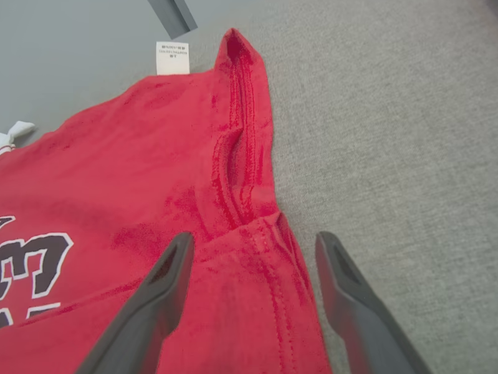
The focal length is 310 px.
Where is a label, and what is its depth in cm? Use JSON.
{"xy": [172, 50], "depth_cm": 23.7}
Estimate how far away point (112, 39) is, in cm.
65.2
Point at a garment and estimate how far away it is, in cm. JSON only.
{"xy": [25, 251], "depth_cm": 20.2}
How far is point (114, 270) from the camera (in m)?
0.169
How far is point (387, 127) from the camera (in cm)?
15.3
